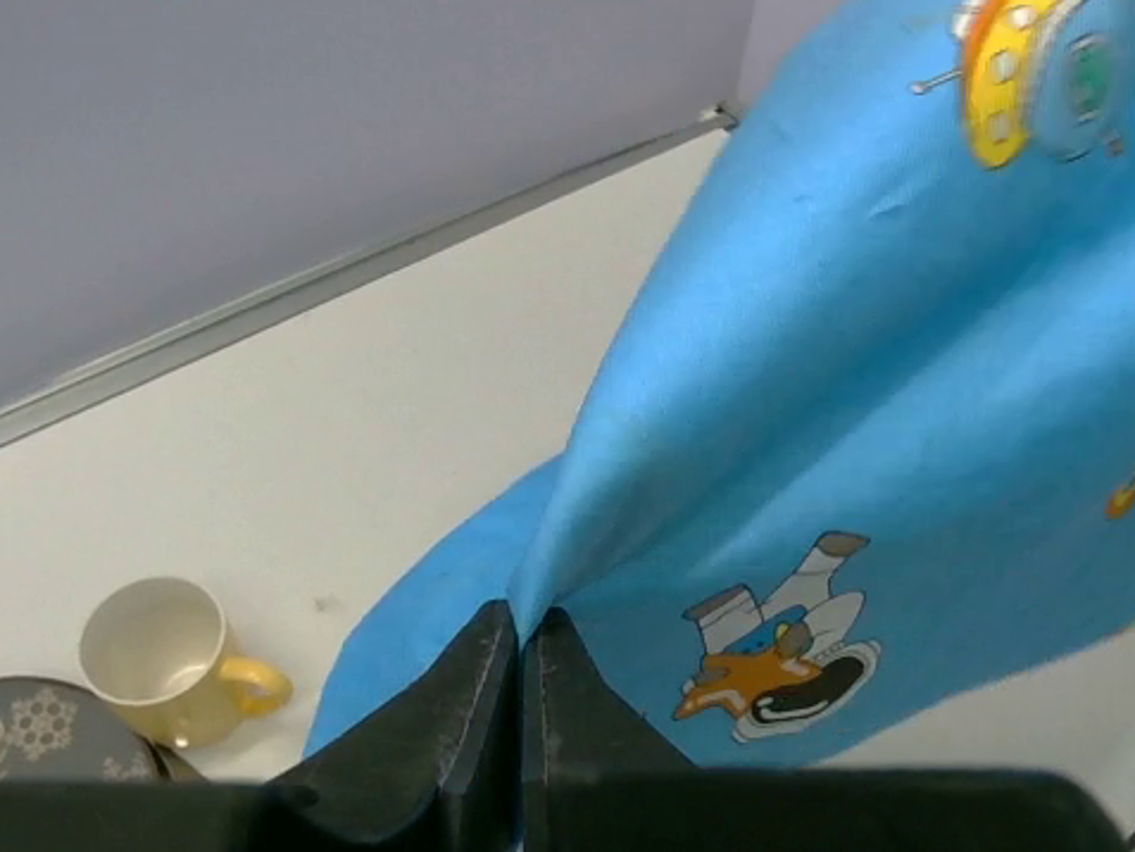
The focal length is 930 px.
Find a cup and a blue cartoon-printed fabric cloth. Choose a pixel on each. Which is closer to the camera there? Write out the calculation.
Cup: pixel (160, 660), depth ≈ 54.1 cm
Blue cartoon-printed fabric cloth: pixel (948, 351), depth ≈ 16.5 cm
Depths: 16.5 < 54.1
Closer: blue cartoon-printed fabric cloth
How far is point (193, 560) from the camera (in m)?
0.65
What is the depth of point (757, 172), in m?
0.16
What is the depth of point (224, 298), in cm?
78.7
